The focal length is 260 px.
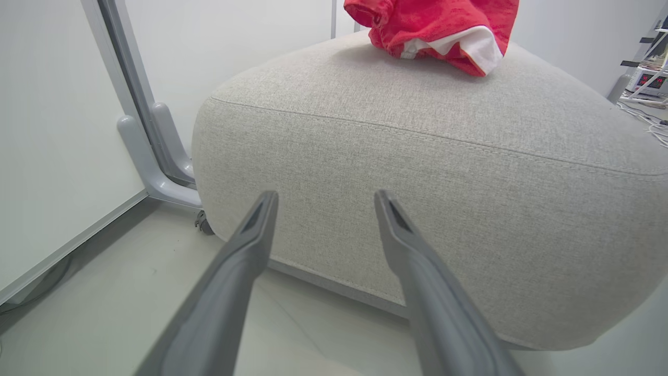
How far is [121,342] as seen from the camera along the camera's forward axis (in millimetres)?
377

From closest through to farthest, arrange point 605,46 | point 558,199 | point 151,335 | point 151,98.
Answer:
point 558,199 < point 151,335 < point 151,98 < point 605,46

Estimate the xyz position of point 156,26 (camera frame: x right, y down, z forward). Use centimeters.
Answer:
(-36.3, -31.3, 50.1)

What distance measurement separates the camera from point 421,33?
0.900ft

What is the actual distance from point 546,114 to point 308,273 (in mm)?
343

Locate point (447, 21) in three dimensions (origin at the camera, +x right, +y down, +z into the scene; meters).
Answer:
(0.115, -0.162, 0.257)

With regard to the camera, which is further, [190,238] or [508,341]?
[190,238]

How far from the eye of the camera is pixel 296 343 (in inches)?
15.33

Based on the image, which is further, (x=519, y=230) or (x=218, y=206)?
(x=218, y=206)

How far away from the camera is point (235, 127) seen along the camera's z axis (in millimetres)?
294

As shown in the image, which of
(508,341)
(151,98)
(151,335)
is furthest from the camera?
(151,98)

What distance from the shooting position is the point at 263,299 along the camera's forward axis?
17.52 inches

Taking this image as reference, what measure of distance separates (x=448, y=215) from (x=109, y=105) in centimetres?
59.1

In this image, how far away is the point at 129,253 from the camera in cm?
51.2

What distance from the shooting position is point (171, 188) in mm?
573

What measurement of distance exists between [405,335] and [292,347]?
17.8 cm

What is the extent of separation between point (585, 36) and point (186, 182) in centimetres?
152.0

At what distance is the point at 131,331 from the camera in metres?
0.390

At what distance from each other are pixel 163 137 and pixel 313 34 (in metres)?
0.869

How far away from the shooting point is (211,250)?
0.528 meters

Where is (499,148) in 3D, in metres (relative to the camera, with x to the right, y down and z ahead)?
(0.141, -0.027, 0.217)

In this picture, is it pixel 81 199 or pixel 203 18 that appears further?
pixel 203 18

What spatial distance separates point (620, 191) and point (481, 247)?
0.114 meters
